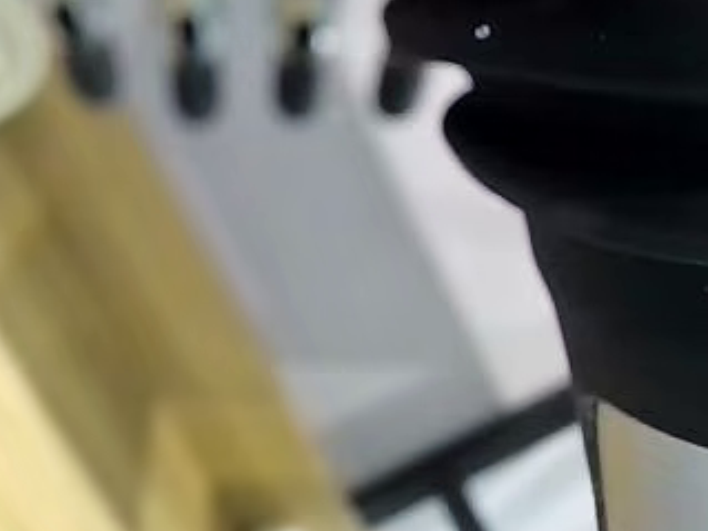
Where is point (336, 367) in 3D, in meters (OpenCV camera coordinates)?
(-0.020, 0.107, 0.735)

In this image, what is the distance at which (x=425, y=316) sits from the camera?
73.8 cm

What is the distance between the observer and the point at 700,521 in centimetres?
10.4

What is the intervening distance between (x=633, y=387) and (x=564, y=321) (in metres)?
0.012

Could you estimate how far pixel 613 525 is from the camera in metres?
0.118

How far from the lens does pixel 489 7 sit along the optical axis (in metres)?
0.071

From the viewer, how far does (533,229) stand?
0.096m

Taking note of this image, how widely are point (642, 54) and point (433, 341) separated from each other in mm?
695

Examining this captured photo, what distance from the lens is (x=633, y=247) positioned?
3.02 inches

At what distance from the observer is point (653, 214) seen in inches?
2.89

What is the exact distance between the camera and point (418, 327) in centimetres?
74.0

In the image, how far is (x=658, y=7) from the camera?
0.204ft

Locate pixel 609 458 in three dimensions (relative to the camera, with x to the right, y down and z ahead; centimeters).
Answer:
(3.8, 2.9, 11.1)

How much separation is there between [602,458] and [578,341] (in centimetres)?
2.3

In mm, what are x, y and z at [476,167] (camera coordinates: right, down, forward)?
(15, -12, 88)
